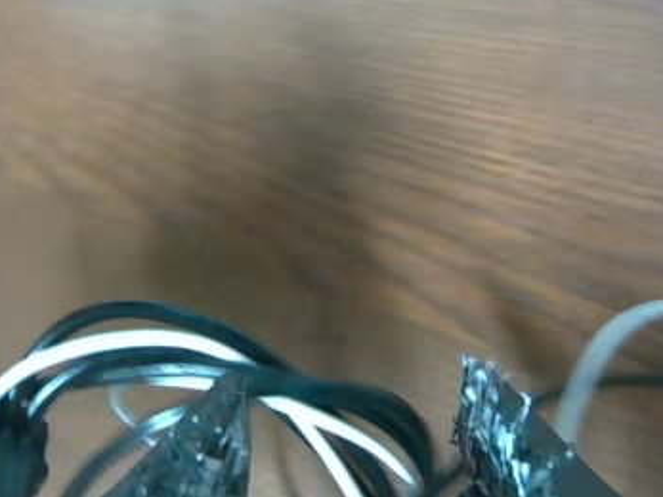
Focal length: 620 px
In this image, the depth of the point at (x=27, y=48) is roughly 46 cm.
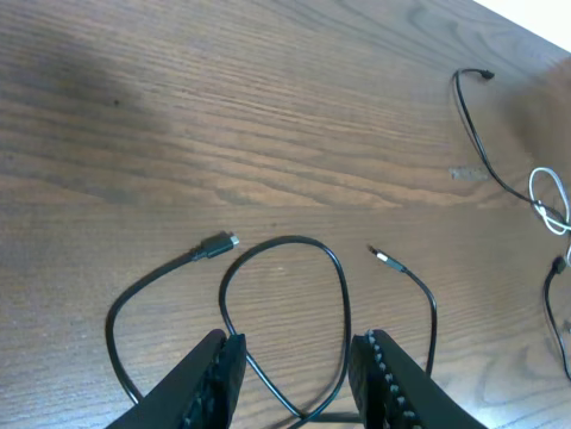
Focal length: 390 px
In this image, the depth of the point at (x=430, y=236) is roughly 42 cm.
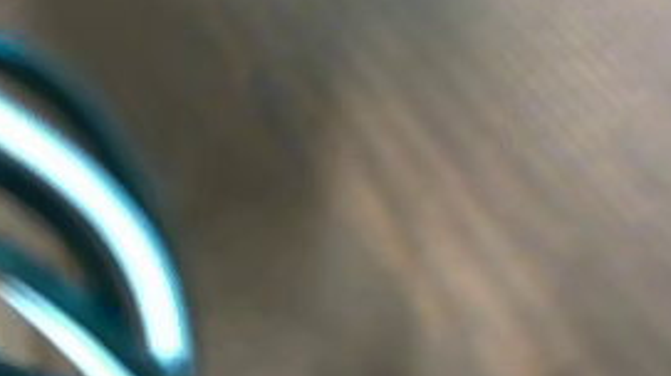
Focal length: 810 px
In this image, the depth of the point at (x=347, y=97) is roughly 27 cm.
